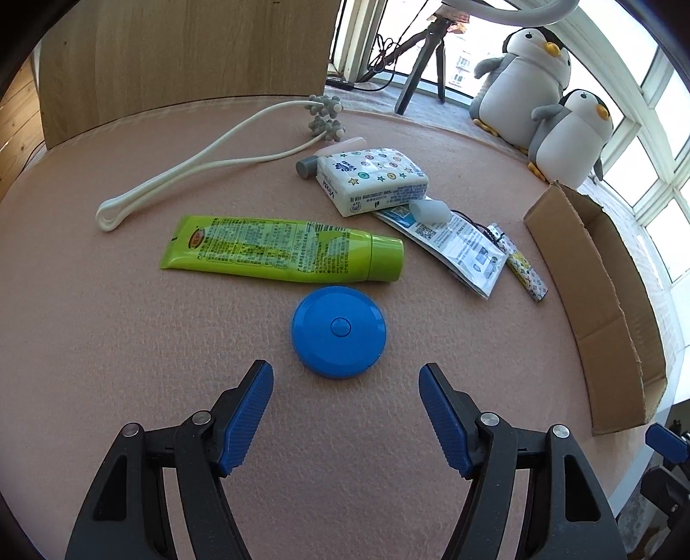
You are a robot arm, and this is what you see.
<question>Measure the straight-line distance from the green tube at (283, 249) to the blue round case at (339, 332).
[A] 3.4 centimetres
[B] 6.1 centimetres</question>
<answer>[B] 6.1 centimetres</answer>
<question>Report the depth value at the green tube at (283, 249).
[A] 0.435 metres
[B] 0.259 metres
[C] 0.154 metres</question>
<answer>[C] 0.154 metres</answer>
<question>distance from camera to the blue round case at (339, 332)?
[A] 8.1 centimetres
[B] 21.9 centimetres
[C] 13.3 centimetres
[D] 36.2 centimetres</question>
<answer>[C] 13.3 centimetres</answer>
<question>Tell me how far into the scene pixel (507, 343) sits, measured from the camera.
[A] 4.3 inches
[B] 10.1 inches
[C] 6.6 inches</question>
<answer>[C] 6.6 inches</answer>
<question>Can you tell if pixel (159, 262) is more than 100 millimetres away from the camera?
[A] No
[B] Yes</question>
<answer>[B] Yes</answer>
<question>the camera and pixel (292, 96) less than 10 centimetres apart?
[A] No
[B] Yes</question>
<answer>[A] No</answer>
